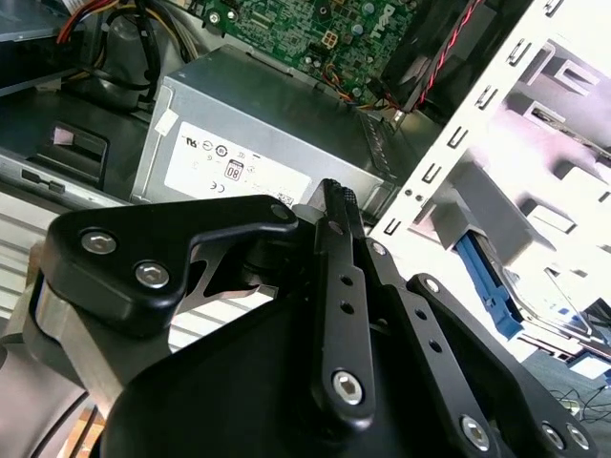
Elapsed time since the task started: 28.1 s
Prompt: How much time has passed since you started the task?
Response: 28.1 seconds have passed since the task started.

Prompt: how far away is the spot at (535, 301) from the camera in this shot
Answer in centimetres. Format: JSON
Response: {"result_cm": 30.7}

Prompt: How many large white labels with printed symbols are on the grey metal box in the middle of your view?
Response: Just one

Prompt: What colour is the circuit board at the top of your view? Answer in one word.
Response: Green

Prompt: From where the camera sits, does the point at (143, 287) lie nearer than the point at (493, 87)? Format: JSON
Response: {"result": true}

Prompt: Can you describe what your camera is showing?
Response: A black mechanical gripper is held over an open computer case, with a grey metal power supply, a green circuit board, coloured wires and a blue plastic piece on the right.

